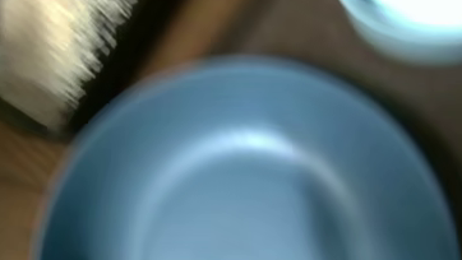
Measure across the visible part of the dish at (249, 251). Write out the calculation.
True span ~ 20.1 cm
Edge pixels: (38, 238), (456, 238)
Span in the image = 456 - 38 = 418 px
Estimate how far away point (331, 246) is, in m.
0.218
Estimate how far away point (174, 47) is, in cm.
28.1
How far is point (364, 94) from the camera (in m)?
0.232
